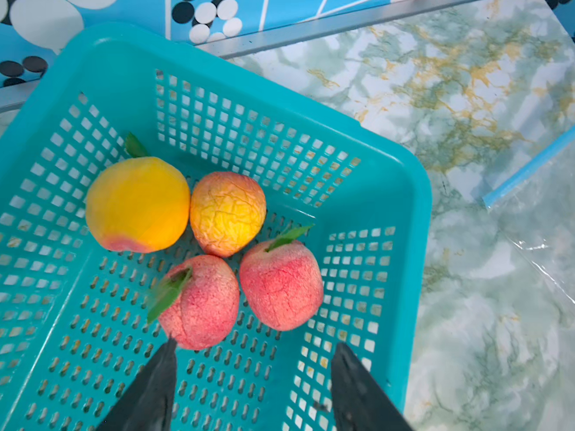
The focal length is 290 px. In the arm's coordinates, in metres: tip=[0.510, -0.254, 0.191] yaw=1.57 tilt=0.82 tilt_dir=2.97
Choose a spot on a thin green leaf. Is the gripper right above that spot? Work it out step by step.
Thin green leaf: at (167, 293)
Going straight down, the gripper lands at: (217, 328)
Offset right in the picture ≈ -0.036 m
Offset up in the picture ≈ 0.022 m
Picture right, in the arm's axes = (cos(yaw), sin(yaw)) = (cos(1.57), sin(1.57)) = (0.001, 1.000)
Picture up, in the arm's axes = (-sin(yaw), cos(yaw)) = (-1.000, 0.001)
Move = offset right · picture right + offset up · picture up = -0.036 · (0.001, 1.000) + 0.022 · (-1.000, 0.001) = (-0.022, -0.036) m
Target = tip + move = (0.510, -0.254) + (-0.022, -0.036) = (0.488, -0.290) m
Distance to move = √((-0.022)² + (-0.036)²) = 0.042 m
Lined up (within 0.02 m)? 0.042 ≥ 0.02, so no
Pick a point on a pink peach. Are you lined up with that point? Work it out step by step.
Pink peach: at (199, 303)
Going straight down, the gripper lands at: (217, 328)
Offset right in the picture ≈ -0.013 m
Offset up in the picture ≈ 0.016 m
Picture right, in the arm's axes = (cos(yaw), sin(yaw)) = (cos(1.57), sin(1.57)) = (0.001, 1.000)
Picture up, in the arm's axes = (-sin(yaw), cos(yaw)) = (-1.000, 0.001)
Move = offset right · picture right + offset up · picture up = -0.013 · (0.001, 1.000) + 0.016 · (-1.000, 0.001) = (-0.016, -0.013) m
Target = tip + move = (0.510, -0.254) + (-0.016, -0.013) = (0.494, -0.267) m
Distance to move = √((-0.016)² + (-0.013)²) = 0.021 m
Lined up (within 0.02 m)? 0.021 ≥ 0.02, so no
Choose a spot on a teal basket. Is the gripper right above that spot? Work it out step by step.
Teal basket: at (106, 42)
Going straight down, the gripper lands at: (217, 328)
Offset right in the picture ≈ -0.086 m
Offset up in the picture ≈ 0.175 m
Picture right, in the arm's axes = (cos(yaw), sin(yaw)) = (cos(1.57), sin(1.57)) = (0.001, 1.000)
Picture up, in the arm's axes = (-sin(yaw), cos(yaw)) = (-1.000, 0.001)
Move = offset right · picture right + offset up · picture up = -0.086 · (0.001, 1.000) + 0.175 · (-1.000, 0.001) = (-0.175, -0.086) m
Target = tip + move = (0.510, -0.254) + (-0.175, -0.086) = (0.335, -0.340) m
Distance to move = √((-0.175)² + (-0.086)²) = 0.195 m
Lined up (within 0.02 m)? 0.195 ≥ 0.02, so no
